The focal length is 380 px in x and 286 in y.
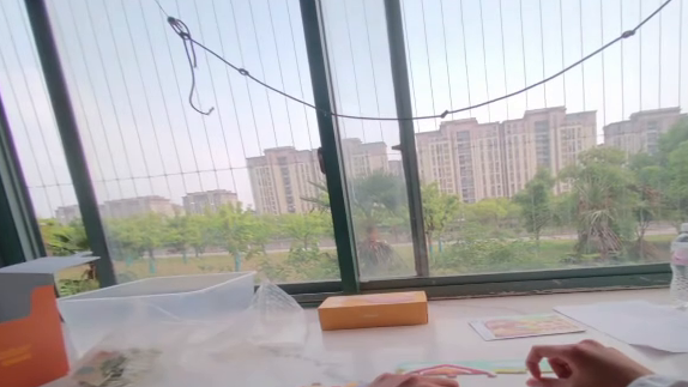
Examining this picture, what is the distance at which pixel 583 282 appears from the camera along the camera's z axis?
89.5cm

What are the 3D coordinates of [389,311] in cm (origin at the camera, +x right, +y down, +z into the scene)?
(9.3, 31.9, 73.4)

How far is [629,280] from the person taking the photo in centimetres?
85.7

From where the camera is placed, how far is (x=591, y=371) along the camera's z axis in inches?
11.97

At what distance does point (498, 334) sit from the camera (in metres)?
0.586

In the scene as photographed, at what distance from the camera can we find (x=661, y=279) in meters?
0.828

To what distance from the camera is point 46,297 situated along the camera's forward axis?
2.124 feet

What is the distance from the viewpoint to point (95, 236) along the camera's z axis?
1205mm

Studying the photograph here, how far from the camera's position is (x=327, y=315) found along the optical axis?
29.19 inches

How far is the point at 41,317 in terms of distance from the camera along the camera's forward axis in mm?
639
